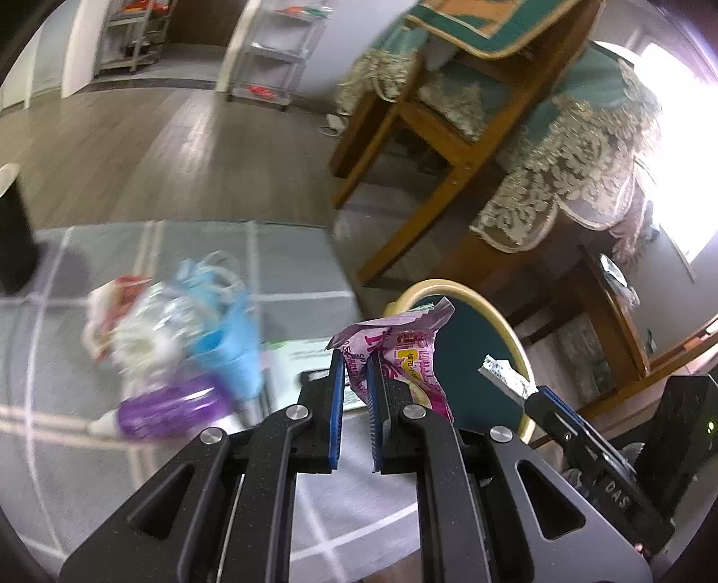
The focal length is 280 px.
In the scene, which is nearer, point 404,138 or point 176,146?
point 176,146

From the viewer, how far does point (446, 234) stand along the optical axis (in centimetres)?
108.8

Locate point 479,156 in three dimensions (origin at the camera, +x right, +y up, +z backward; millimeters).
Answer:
(220, 245, -417)

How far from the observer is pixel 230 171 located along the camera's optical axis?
2.403ft

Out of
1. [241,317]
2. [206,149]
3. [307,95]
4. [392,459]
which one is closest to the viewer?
[392,459]

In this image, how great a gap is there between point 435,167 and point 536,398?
1.630m

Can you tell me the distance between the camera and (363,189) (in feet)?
3.305

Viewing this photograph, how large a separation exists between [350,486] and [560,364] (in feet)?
3.983

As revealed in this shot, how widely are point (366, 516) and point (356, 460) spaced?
55 mm

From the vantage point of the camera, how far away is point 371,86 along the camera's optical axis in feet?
2.270

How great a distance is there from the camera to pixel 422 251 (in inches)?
36.22

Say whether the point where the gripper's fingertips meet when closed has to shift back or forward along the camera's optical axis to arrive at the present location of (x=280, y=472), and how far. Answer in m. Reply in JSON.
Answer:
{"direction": "back", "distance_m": 0.076}

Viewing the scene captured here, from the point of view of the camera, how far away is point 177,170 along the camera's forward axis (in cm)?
63.2

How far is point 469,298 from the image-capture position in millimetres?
389

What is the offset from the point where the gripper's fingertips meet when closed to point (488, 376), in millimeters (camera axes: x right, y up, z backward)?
(88, -20, -33)

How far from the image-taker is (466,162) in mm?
441

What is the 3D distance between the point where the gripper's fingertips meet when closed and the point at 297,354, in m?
0.115

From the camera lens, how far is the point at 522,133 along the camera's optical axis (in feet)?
1.177

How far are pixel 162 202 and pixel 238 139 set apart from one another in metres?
0.475

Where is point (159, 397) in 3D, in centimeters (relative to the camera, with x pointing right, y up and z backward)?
(-12.8, -6.8, -13.8)

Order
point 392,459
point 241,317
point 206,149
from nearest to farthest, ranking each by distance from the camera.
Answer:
1. point 392,459
2. point 241,317
3. point 206,149

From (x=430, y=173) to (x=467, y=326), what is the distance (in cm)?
135.0

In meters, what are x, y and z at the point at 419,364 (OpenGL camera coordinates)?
(0.028, -0.031, -0.117)

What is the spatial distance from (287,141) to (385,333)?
3.739 feet

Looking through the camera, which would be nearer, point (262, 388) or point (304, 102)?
point (262, 388)

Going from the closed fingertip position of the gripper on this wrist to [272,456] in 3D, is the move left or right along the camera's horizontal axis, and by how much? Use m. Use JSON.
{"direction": "left", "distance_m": 0.021}

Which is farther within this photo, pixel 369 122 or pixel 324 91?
pixel 324 91
